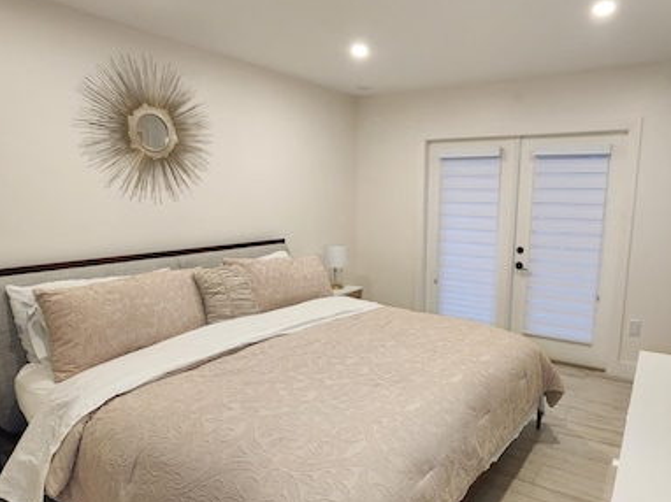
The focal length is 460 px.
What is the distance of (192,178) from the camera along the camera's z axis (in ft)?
11.0

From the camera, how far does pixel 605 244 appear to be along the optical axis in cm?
340

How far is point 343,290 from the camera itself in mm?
4050

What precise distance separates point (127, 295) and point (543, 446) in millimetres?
2396

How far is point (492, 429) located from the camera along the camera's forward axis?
1.93 metres

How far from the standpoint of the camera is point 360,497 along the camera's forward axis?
4.25 feet

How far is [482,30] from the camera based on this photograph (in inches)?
105

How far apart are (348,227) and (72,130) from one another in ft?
8.29

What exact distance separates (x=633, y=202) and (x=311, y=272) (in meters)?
2.45

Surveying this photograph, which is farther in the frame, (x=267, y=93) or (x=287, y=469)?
(x=267, y=93)

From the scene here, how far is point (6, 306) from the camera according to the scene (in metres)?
2.48

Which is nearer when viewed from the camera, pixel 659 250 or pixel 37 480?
pixel 37 480

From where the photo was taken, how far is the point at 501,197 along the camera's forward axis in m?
3.88

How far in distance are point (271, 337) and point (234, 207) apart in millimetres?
1391

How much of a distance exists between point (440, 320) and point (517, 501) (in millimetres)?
1129

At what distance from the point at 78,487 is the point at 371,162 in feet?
11.7

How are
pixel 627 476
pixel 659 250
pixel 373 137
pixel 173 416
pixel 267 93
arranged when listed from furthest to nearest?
pixel 373 137 → pixel 267 93 → pixel 659 250 → pixel 173 416 → pixel 627 476

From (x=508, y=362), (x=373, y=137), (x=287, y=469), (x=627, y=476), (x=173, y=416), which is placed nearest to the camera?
(x=627, y=476)

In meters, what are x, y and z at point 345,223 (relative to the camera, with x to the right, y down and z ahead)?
(0.13, -0.26, 4.70)

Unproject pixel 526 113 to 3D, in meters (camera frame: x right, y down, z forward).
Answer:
(1.58, -1.13, 3.66)

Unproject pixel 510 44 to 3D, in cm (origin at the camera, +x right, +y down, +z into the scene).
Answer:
(112, -131, 287)

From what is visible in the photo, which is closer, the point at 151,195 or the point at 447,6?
the point at 447,6

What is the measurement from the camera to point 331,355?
2.28 meters
